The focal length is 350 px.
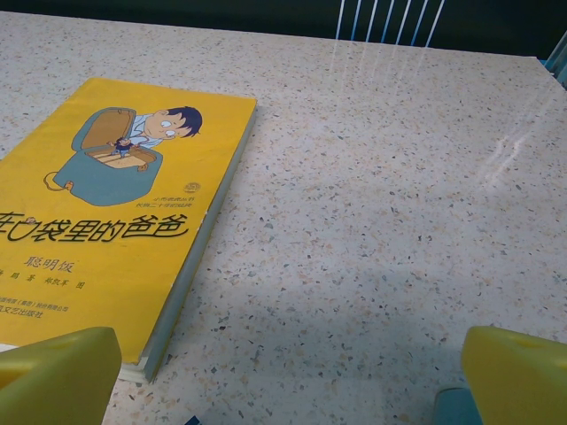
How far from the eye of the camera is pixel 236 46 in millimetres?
370

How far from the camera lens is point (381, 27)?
0.41 m

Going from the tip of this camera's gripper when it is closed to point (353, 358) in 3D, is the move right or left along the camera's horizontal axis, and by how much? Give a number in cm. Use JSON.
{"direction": "right", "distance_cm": 3.2}

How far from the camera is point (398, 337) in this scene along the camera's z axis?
6.84 inches

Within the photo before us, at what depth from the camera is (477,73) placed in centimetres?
36.6

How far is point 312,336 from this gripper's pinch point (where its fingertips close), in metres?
0.08

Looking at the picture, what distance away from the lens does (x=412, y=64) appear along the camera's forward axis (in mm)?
370

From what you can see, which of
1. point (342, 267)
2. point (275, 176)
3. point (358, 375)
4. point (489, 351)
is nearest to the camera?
point (489, 351)

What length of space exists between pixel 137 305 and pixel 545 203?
270 millimetres

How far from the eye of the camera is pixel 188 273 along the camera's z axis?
0.17 m

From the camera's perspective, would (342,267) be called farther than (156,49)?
No

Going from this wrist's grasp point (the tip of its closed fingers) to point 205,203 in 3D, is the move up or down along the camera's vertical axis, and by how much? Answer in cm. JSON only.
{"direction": "up", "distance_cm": 4.2}

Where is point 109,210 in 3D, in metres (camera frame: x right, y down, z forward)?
(-0.098, -0.003, 0.192)

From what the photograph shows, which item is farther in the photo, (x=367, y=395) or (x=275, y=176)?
(x=275, y=176)

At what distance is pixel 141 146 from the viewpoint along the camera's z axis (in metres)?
0.23

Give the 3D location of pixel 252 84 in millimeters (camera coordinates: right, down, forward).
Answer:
(-30, -122, 321)

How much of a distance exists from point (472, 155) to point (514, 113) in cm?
9.1

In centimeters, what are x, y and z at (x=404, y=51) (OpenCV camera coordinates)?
(13.4, -18.5, 38.7)

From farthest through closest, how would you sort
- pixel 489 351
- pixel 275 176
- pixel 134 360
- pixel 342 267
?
pixel 275 176 > pixel 342 267 > pixel 134 360 > pixel 489 351

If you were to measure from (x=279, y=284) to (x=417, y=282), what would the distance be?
78 mm

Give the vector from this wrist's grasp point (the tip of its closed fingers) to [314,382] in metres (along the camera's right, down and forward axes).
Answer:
(0.012, 0.042, 0.065)

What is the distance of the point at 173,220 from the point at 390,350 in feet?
0.42

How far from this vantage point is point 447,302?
0.19m

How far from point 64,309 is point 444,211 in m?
0.23

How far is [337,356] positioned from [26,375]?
130mm

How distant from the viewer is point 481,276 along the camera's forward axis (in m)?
0.20
